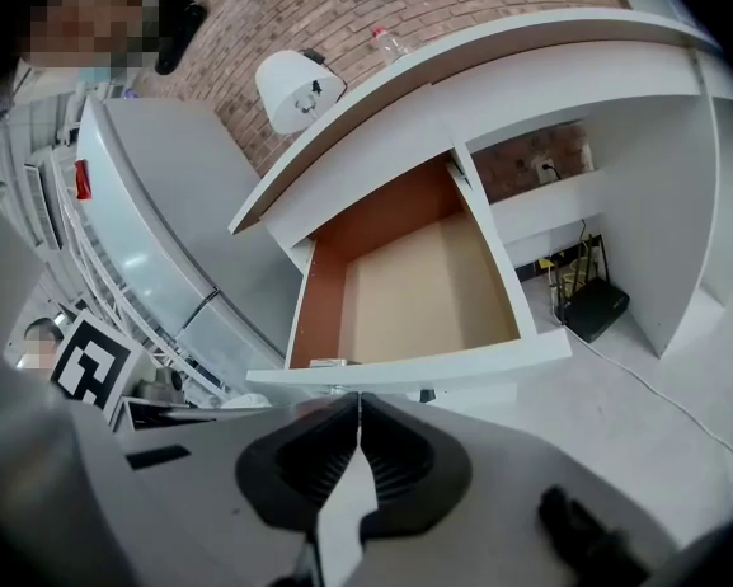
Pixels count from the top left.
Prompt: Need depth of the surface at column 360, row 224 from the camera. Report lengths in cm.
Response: around 36.2 centimeters

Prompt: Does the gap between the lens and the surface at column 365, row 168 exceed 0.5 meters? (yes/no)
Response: no

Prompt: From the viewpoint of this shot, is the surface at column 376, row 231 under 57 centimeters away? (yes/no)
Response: yes

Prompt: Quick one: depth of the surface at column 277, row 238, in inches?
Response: around 12.8 inches

